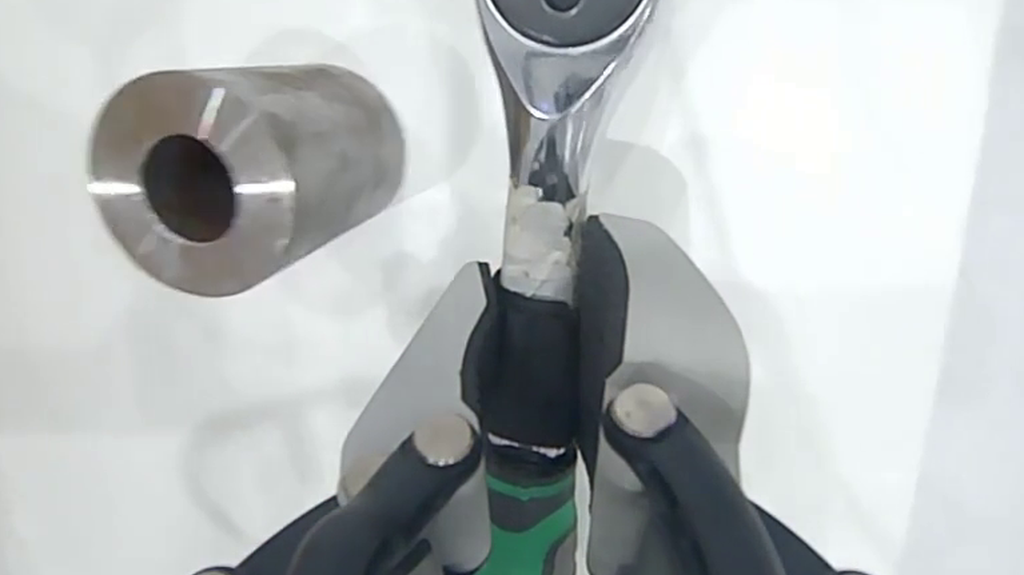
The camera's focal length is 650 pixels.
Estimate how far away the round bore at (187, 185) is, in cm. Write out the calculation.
Actual size ≈ 1.9 cm
Edge pixels: (164, 138), (215, 239)
Size in pixels = √((215 - 164)² + (239 - 138)²) = 113 px
Distance from the camera = focal length × actual size / size in pixels = 650 × 1.9 / 113 = 10.9 cm
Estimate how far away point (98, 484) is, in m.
0.198
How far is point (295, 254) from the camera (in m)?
0.112
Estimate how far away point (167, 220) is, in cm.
10.7
